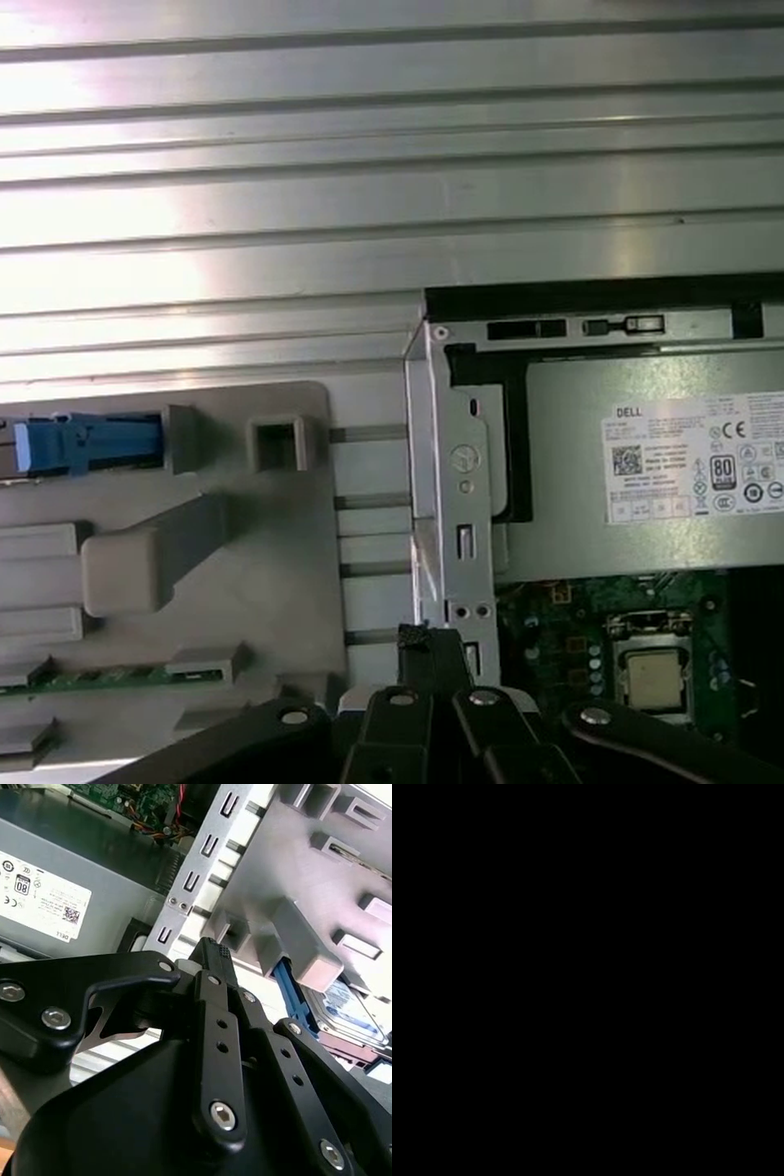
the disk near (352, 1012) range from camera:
32 cm
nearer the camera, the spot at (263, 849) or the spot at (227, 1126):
The spot at (227, 1126)
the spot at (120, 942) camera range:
22 cm
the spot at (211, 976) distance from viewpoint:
12 cm
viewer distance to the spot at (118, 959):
10 cm
